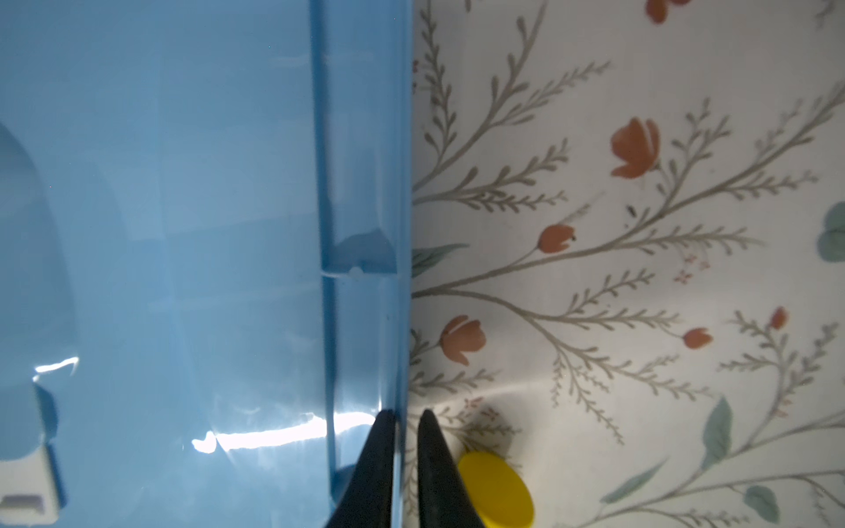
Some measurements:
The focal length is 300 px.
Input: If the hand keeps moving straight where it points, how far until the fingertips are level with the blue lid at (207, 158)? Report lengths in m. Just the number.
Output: 0.024
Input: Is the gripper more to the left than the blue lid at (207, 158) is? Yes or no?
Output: No.
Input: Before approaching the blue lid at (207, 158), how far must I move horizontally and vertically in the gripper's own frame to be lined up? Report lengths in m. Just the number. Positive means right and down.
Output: -0.054, -0.073
